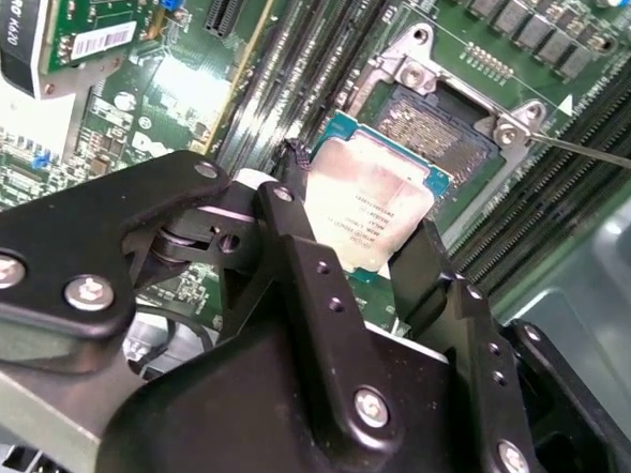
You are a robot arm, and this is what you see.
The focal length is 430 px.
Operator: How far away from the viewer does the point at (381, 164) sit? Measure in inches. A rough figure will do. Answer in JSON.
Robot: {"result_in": 6}
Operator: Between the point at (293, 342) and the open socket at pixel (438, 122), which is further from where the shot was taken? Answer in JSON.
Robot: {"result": "open socket at pixel (438, 122)"}
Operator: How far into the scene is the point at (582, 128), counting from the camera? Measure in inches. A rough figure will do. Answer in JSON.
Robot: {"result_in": 7}
